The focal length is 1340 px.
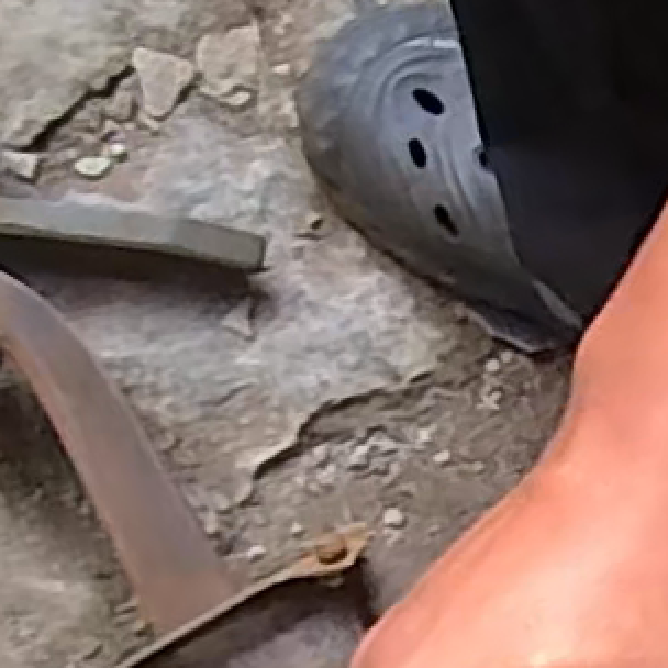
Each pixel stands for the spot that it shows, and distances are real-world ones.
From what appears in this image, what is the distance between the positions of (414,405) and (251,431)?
2.92 inches

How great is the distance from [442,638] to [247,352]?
33.7 cm

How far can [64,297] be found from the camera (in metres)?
0.60

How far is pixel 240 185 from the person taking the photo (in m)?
0.61

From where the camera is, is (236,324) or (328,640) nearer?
(328,640)

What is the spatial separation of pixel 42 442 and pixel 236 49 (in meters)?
0.21

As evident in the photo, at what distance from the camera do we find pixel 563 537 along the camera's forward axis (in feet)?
0.88

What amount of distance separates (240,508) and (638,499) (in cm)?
34.4

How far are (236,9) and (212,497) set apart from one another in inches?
9.18

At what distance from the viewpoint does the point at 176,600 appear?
537 millimetres

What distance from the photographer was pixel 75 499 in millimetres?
596

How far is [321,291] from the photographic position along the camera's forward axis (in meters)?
0.60

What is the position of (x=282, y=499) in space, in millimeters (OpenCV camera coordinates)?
(-23, 74, 591)

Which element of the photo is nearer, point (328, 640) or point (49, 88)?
point (328, 640)

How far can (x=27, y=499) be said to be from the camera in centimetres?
59.6

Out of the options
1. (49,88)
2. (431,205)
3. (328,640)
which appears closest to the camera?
(328,640)

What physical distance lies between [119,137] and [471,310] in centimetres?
18.2

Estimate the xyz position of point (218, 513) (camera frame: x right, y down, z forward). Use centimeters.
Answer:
(-5.1, 8.0, 59.0)

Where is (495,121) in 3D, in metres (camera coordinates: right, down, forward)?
(0.059, -0.077, 0.495)

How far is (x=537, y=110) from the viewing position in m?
0.47

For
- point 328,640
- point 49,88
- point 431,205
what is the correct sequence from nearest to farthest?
1. point 328,640
2. point 431,205
3. point 49,88

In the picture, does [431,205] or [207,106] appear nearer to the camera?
[431,205]

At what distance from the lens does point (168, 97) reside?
2.067 ft
